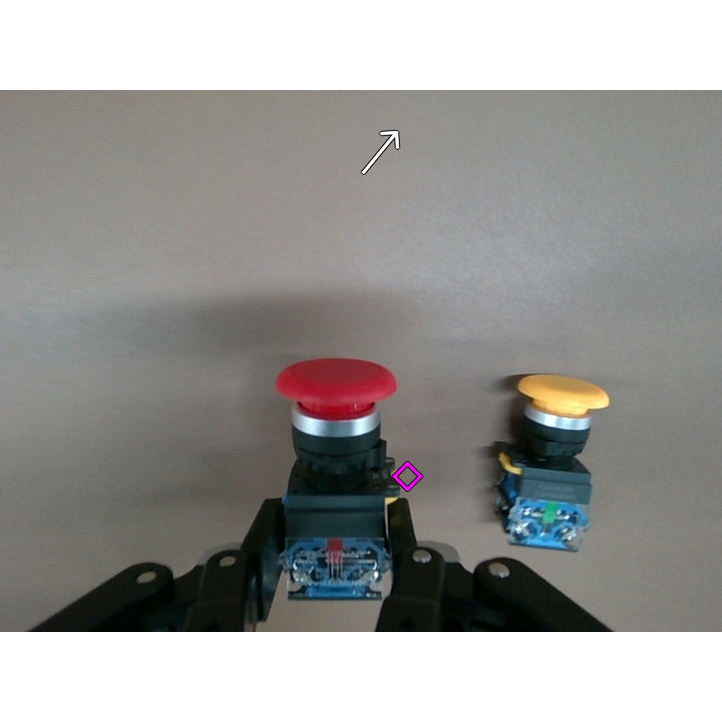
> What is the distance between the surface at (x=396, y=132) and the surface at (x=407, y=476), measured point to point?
roughly 170mm
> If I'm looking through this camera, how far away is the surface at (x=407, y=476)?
roughly 229mm
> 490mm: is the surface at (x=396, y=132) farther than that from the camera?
no
